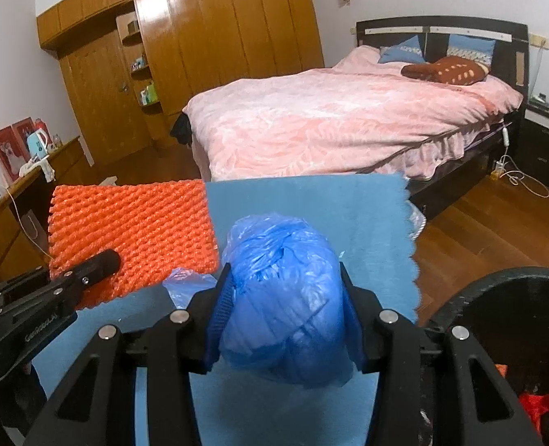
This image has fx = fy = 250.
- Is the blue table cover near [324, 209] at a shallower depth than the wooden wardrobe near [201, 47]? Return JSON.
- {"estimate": true}
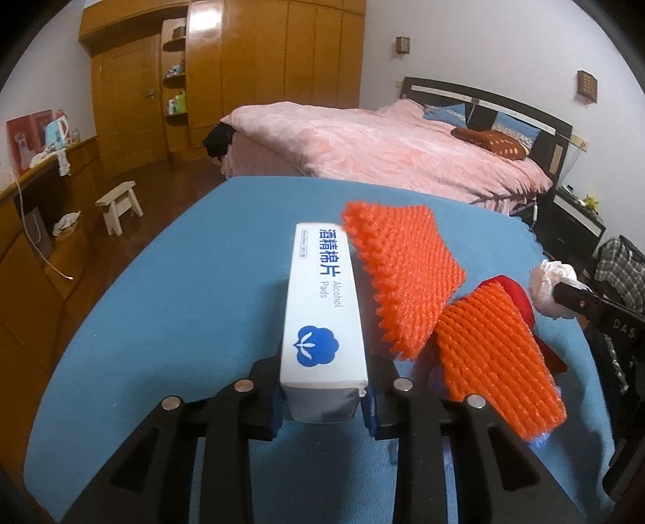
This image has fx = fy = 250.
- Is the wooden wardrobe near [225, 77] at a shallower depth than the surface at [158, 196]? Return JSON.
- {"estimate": false}
